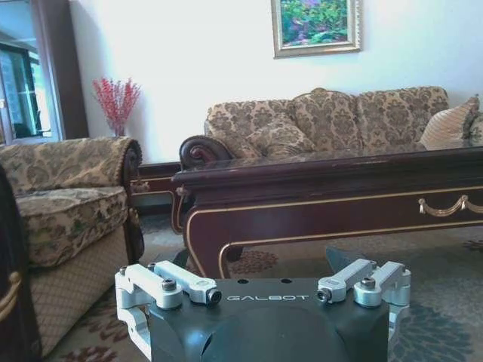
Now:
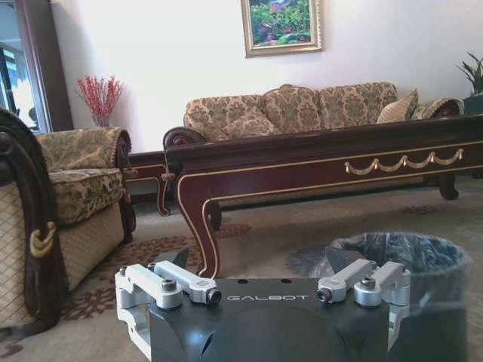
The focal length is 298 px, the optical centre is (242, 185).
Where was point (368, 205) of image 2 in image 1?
[420, 235]
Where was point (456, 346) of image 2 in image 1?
out of view
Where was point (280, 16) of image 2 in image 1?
[313, 12]
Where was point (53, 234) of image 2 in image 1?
[18, 289]
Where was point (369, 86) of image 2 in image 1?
[415, 91]
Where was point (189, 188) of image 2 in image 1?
[202, 228]
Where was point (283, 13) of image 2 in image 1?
[317, 9]
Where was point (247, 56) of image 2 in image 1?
[275, 57]
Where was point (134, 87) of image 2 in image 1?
[153, 89]
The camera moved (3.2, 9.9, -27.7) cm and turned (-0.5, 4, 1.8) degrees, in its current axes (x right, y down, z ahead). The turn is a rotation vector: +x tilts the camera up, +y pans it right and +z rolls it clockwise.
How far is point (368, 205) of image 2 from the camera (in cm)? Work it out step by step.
In image 1: (420, 235)
Lens distortion: small
Without the rotation = (420, 235) rotated by (0.5, -4, -1.8) degrees = (394, 225)
Disparity in x = 394 - 368 = 26 px
Pixels from centre = 394 - 242 = 152 px
Depth = (focal length * move right - pixels from centre * move ahead) / disparity = (298 * 3.2 - 152 * (-27.7)) / 26 = (953.6 - (-4210.4)) / 26 = 5164 / 26 = 198.6 cm
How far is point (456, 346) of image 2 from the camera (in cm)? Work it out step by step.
In image 1: out of view, so can't triangulate
Depth ≈ 48.4 cm
